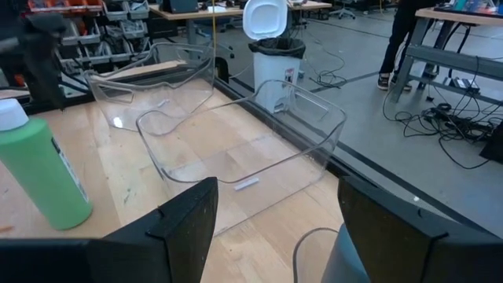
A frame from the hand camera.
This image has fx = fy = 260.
Tell me the x, y and z of the green bottle as seen from the camera, in m, with x right, y up, z backward. (-0.219, -0.014, -0.250)
